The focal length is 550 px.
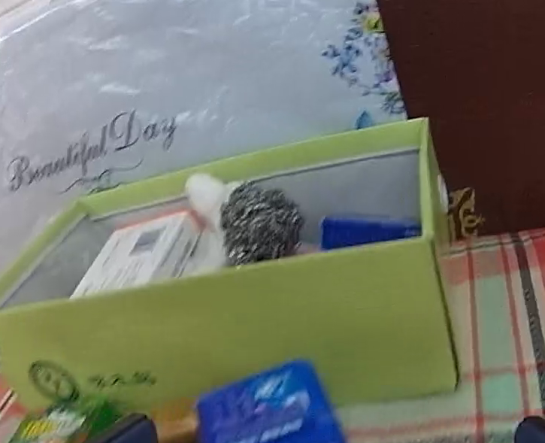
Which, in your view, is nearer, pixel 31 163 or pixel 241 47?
pixel 241 47

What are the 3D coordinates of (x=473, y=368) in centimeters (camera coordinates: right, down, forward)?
(9.8, 7.1, 25.6)

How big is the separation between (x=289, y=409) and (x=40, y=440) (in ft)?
0.52

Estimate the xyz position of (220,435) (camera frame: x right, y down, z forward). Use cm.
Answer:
(-2.1, 8.0, 19.9)

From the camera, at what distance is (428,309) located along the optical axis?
0.22 metres

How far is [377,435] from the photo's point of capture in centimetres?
24.0

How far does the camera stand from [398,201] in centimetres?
36.8

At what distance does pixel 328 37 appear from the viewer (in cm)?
34.5

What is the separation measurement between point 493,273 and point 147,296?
0.20 meters

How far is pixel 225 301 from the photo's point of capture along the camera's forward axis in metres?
0.24

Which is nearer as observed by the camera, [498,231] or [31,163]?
[498,231]

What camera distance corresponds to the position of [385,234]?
0.901ft

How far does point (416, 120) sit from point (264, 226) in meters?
0.12

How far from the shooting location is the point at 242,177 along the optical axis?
387mm

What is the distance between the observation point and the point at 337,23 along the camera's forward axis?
34.0cm

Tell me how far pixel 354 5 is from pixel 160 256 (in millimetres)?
194

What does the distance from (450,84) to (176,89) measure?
0.18 m

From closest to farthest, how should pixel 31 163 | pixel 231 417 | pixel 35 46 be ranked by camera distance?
pixel 231 417, pixel 35 46, pixel 31 163

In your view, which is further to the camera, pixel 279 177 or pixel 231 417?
pixel 279 177

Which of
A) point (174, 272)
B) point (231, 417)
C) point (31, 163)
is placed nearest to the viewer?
point (231, 417)

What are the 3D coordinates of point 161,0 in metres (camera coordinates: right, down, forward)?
(-0.078, -0.151, 0.357)

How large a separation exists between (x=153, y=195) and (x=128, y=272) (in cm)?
10.0

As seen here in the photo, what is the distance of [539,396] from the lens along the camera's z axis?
0.23 m
